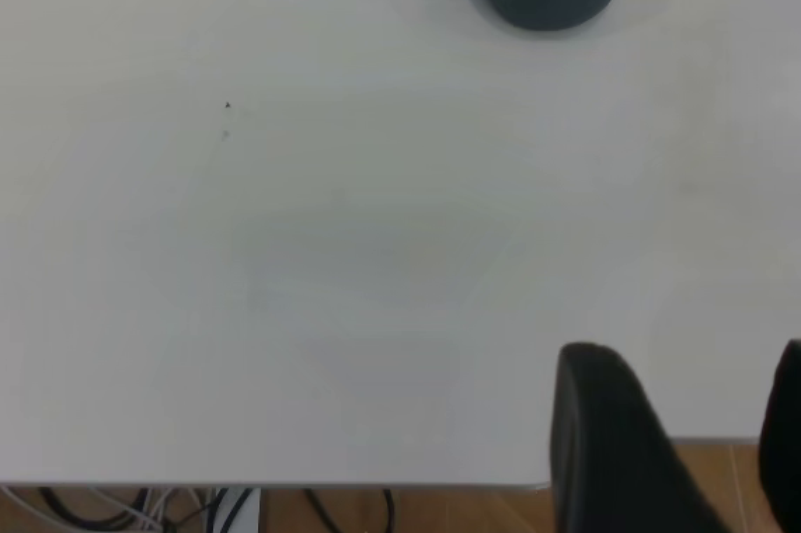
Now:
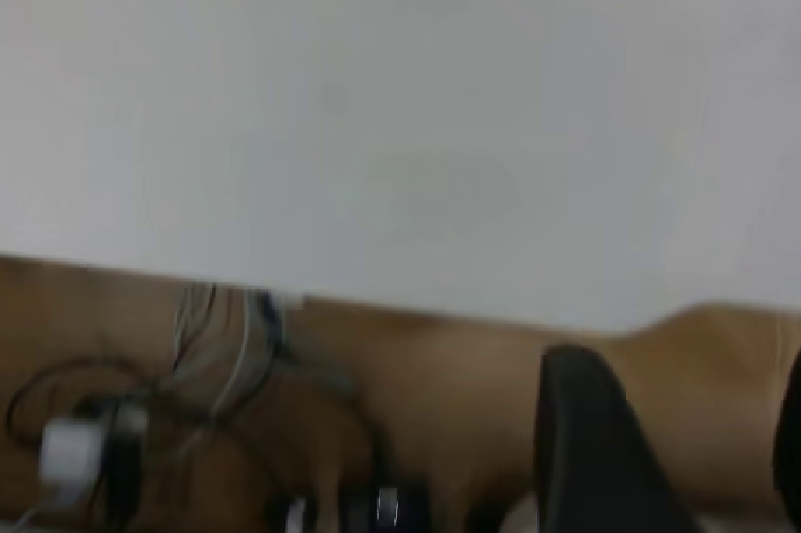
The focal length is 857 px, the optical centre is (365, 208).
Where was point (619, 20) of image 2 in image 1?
[504, 201]
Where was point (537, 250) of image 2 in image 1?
[465, 413]
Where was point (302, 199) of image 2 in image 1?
[233, 391]
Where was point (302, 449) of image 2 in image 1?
out of view
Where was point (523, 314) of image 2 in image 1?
[460, 479]
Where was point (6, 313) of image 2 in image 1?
out of view
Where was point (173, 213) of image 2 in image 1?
[105, 421]
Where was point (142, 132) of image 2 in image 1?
[74, 345]
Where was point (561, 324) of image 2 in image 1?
[498, 484]
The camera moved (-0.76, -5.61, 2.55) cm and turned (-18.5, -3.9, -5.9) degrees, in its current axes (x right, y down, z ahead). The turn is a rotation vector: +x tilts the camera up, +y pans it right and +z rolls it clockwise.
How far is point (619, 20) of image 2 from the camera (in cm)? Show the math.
In image 1: (504, 201)
Lens distortion: small
Without the rotation = (504, 201) rotated by (18.5, 3.9, 5.9) degrees = (589, -69)
Parallax in y = -69 − 20 = -89 px
Pixels from centre = -69 − 208 = -277 px
Depth = (focal length × move down − pixels from centre × move ahead) ÷ parallax = (857 × (-5.61) − (-277) × 2.55) ÷ (-89) = (-4807.77 − (-706.35)) ÷ (-89) = -4101.42 ÷ (-89) = 46.1 cm
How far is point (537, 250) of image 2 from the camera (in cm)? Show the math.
In image 1: (465, 413)
Lens distortion: small
Without the rotation = (465, 413) rotated by (18.5, 3.9, 5.9) degrees = (515, 145)
Parallax in y = 145 − 250 = -105 px
Pixels from centre = 145 − 208 = -63 px
Depth = (focal length × move down − pixels from centre × move ahead) ÷ parallax = (857 × (-5.61) − (-63) × 2.55) ÷ (-105) = (-4807.77 − (-160.65)) ÷ (-105) = -4647.12 ÷ (-105) = 44.3 cm
